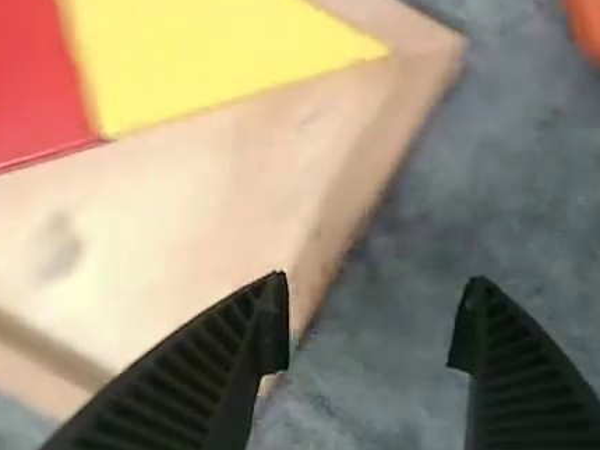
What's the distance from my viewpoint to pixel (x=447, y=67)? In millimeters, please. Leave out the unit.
145
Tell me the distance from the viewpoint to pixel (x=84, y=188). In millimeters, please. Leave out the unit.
160
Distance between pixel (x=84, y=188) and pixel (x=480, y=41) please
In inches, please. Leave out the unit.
4.1
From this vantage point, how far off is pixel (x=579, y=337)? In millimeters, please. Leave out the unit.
153
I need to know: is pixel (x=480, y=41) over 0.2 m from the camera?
no
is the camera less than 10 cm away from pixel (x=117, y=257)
no
